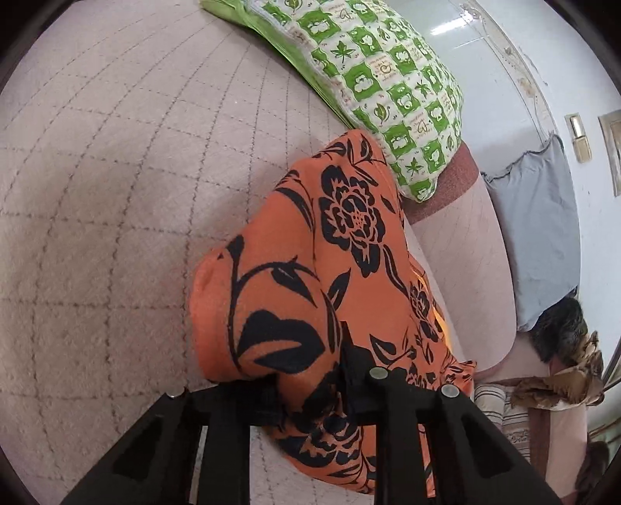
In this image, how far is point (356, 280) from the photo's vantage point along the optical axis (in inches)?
5.27

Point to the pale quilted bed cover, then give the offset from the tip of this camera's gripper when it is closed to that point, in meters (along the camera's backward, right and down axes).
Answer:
(116,194), offset (0.055, -0.085, -0.067)

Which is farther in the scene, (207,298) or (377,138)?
(377,138)

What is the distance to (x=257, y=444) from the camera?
89 mm

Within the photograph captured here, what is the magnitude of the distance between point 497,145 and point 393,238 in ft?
2.319

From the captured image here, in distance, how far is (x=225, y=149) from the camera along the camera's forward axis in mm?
133

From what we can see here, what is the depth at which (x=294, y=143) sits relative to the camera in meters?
0.197

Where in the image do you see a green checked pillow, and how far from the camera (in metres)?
[388,85], 0.225 metres

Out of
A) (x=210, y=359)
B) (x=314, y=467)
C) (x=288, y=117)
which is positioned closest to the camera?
(x=210, y=359)

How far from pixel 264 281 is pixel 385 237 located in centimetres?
12.4

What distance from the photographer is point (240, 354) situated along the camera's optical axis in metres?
0.060

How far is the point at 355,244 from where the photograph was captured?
140 mm

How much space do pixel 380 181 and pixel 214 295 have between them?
17.3 centimetres

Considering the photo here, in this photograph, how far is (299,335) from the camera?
0.067 m

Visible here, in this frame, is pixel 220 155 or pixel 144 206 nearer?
pixel 144 206

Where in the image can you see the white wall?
[504, 46]

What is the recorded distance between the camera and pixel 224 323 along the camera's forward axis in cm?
6.0

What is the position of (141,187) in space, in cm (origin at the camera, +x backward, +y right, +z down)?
(-8.7, -7.8, -3.7)

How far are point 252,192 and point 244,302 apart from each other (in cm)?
9.7

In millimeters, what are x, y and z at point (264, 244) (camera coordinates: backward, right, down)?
(-76, -15, -7)

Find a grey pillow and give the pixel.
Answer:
[535,233]
